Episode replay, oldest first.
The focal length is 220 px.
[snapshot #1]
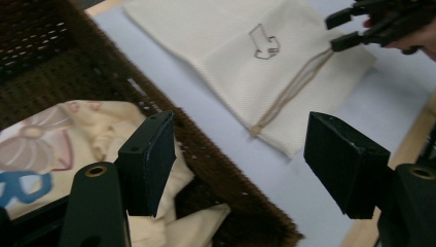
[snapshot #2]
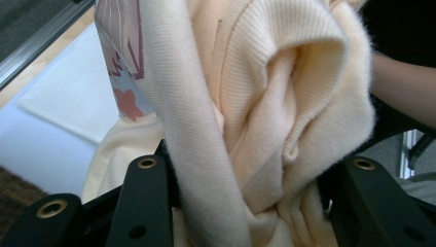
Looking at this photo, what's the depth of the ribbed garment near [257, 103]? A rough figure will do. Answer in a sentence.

I'd say 0.07 m.

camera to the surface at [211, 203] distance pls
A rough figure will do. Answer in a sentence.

It's roughly 0.07 m from the lens.

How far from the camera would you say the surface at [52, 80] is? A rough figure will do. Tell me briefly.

Estimated at 0.40 m.

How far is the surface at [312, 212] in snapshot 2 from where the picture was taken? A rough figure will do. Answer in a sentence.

I'd estimate 0.08 m.

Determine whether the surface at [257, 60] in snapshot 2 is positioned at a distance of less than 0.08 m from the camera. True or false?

True

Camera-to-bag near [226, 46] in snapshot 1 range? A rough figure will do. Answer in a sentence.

Its depth is about 0.36 m.

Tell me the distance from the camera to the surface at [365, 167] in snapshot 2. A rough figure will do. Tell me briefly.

Maybe 0.07 m.

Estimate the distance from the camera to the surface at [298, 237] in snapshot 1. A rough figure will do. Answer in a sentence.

The camera is 0.18 m from the surface at [298, 237] in snapshot 1.

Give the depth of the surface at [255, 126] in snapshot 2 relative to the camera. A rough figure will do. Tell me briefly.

Maybe 0.07 m.

